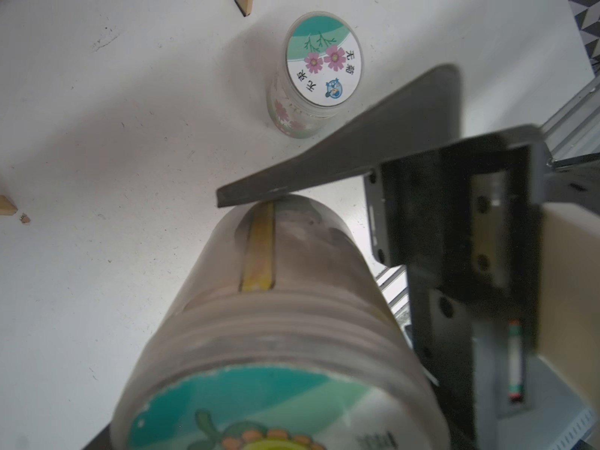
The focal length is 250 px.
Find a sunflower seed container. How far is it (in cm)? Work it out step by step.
Pixel: (319, 71)
Edge pixels: (278, 64), (356, 89)
Apparent size = √((356 − 278)² + (89 − 64)²) = 82 px
Physical size ≈ 7.6 cm
Distance = focal length × physical size / apparent size = 250 × 7.6 / 82 = 23.2 cm
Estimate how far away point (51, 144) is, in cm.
26.9
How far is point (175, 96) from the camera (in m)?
0.288
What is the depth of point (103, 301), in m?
0.293
